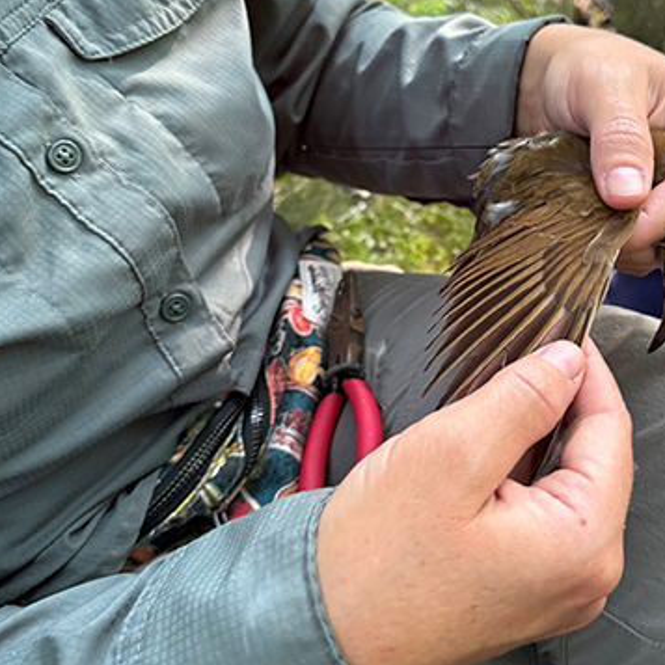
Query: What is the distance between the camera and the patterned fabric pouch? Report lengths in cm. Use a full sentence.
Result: Looking through the camera, the patterned fabric pouch is about 55.2cm away.
